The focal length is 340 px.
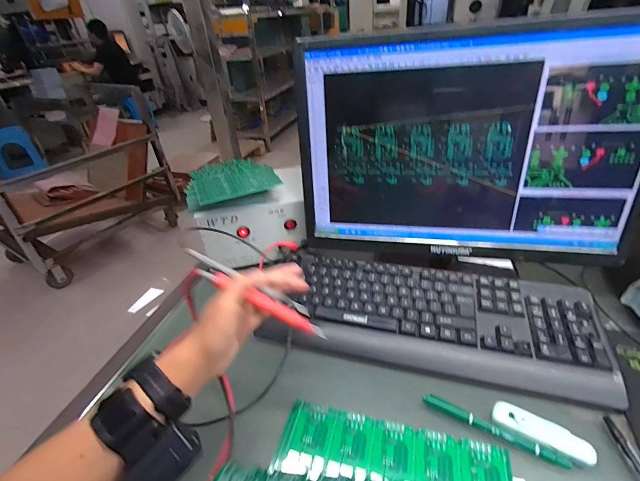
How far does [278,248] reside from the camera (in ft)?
1.94

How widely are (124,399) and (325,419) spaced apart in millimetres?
202

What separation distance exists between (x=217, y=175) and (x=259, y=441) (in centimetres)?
40.7

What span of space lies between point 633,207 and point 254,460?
0.53 meters

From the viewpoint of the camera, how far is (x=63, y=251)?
1873mm

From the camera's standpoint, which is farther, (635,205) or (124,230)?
(124,230)

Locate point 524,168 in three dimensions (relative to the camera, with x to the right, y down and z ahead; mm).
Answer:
(261, -92, 430)

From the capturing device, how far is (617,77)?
37.0cm

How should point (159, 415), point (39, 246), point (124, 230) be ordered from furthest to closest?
point (124, 230) → point (39, 246) → point (159, 415)

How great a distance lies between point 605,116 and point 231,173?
20.46 inches

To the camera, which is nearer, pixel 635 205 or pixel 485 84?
pixel 635 205

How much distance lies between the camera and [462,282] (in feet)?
1.60

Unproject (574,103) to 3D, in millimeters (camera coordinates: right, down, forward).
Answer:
(295, -158, 390)

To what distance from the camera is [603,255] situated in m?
0.45

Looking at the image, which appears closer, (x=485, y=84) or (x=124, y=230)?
(x=485, y=84)

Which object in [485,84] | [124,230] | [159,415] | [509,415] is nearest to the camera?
[159,415]

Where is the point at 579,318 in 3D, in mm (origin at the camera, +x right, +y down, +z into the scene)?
(332, 100, 431)

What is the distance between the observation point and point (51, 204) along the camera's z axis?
206.2 cm

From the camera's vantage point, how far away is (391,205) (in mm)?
843

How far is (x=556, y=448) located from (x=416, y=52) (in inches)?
17.61

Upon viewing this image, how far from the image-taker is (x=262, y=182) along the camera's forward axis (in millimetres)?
538

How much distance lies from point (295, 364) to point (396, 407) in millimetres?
132

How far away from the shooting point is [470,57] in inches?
15.46
